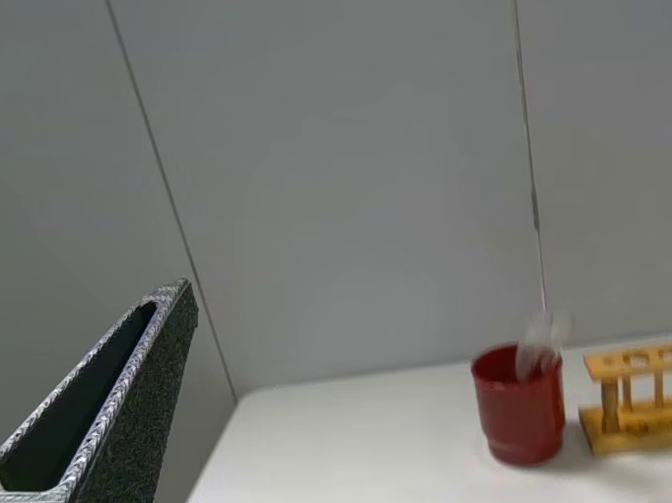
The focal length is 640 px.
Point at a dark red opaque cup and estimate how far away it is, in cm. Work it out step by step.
Pixel: (520, 404)
Opposite edges: (514, 344), (523, 464)
Span in the image = √((523 − 514)² + (464 − 344)²) = 120 px
Real span ≈ 11.2 cm
Depth = focal length × real span ÷ span in the image = 640 × 11.2 ÷ 120 = 59.7 cm
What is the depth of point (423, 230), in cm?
72.5
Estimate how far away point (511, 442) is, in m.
0.571
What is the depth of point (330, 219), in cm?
72.9
